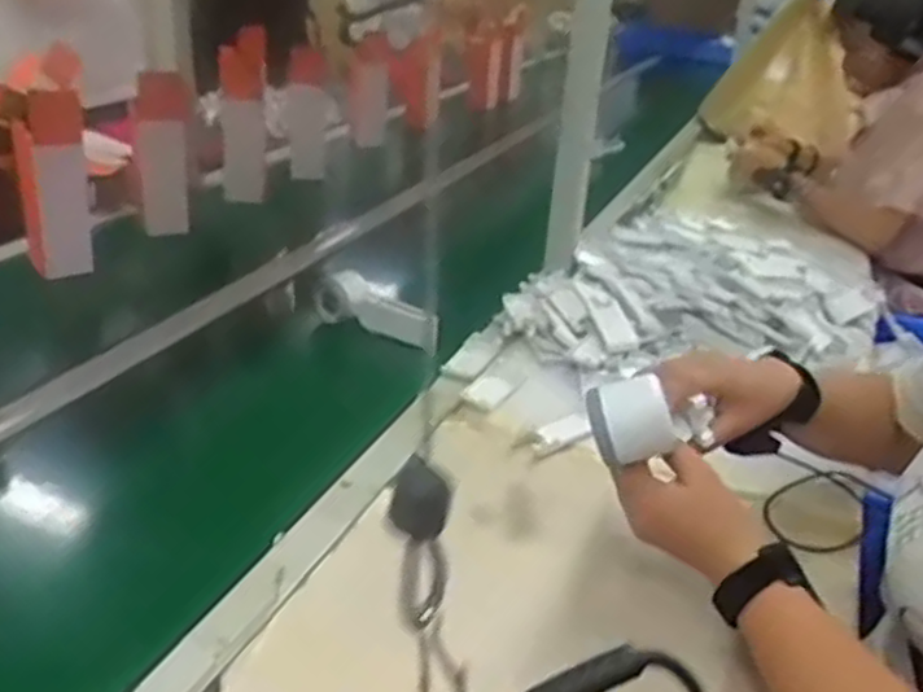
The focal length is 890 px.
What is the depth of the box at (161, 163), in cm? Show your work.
Endpoints: (160, 70), (160, 236)
Real size ≈ 24.6 cm
Size in pixels = 236 - 70 = 166 px
Distance from the camera = focal length * real size / size in pixels = 890 * 24.6 / 166 = 131.9 cm
